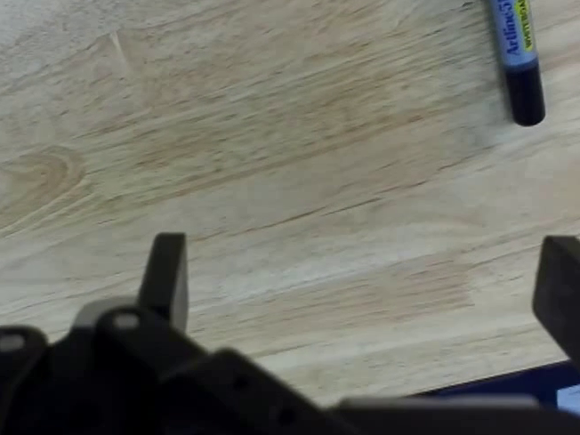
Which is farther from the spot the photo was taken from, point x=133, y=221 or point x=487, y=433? point x=133, y=221
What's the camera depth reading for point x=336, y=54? about 36.5 centimetres
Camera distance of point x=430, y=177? about 40.8 centimetres
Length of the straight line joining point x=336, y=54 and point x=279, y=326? about 20.1 centimetres
